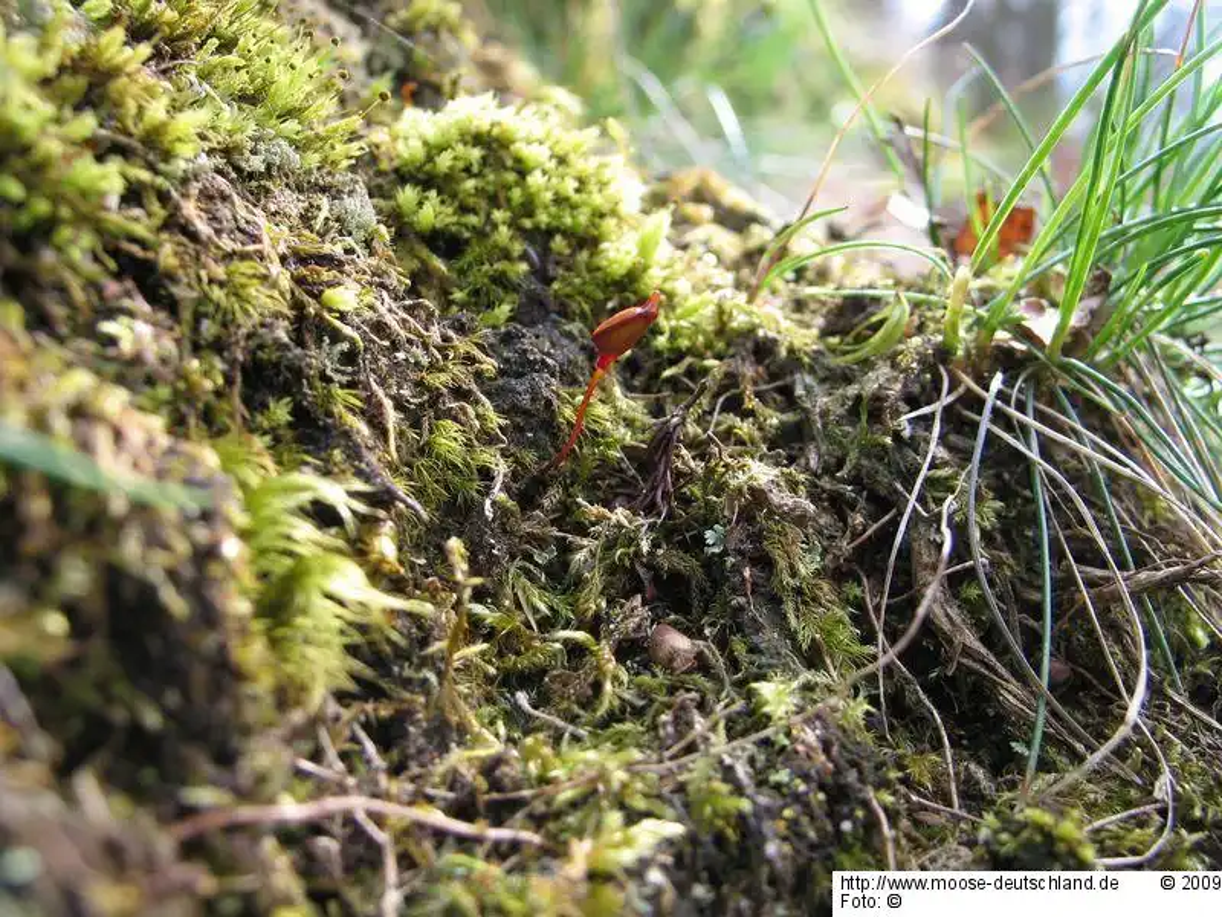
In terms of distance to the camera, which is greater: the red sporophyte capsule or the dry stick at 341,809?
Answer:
the red sporophyte capsule
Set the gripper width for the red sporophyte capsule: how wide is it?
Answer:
0.3 centimeters
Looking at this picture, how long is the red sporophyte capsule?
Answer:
1.9 centimeters
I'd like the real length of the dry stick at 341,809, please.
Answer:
2.5 centimeters
